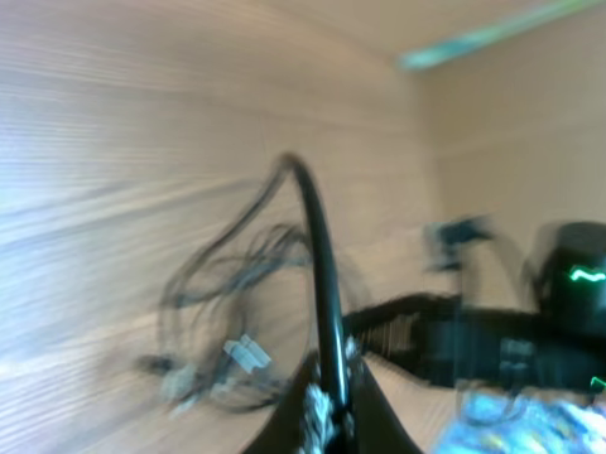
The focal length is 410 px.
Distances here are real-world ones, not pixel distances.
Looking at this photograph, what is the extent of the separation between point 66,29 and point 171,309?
26.5 centimetres

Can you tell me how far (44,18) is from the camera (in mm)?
361

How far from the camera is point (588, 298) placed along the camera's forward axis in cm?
24.8

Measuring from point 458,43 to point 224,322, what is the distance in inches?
31.88

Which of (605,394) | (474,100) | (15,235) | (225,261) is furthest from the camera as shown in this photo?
(474,100)

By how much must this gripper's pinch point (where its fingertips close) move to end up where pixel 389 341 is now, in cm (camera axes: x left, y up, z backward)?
(-5.9, -5.4, -21.6)

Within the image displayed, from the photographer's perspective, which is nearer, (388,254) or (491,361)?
(491,361)

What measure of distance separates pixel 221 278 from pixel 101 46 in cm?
25.1

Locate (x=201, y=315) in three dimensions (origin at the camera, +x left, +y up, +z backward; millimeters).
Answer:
(103, -91, -430)

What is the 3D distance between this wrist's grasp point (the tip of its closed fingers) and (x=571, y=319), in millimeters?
240

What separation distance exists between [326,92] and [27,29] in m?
0.42

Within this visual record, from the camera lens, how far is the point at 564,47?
78.2cm

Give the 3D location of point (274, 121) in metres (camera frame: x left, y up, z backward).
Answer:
(0.037, 0.143, -0.562)

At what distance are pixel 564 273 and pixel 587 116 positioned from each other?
0.70 m

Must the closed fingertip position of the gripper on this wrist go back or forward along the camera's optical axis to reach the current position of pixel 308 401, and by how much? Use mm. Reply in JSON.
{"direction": "back", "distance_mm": 27}

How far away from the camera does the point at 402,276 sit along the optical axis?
0.78 m

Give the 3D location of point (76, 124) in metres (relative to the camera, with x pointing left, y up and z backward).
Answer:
(0.192, 0.088, -0.367)

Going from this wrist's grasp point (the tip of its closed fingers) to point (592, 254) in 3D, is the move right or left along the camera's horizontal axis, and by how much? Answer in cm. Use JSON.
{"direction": "right", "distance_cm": 17.4}

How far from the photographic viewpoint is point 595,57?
0.75m

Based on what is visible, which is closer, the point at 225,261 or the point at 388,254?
the point at 225,261

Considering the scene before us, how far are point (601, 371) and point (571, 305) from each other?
0.184 ft

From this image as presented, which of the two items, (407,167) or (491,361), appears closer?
(491,361)

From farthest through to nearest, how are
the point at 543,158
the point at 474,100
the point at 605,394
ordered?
the point at 474,100, the point at 543,158, the point at 605,394

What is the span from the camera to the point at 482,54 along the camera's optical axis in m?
0.89

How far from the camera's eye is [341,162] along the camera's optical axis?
67.4cm

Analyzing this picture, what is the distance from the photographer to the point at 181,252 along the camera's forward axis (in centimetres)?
42.4

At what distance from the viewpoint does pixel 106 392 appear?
1.152 feet
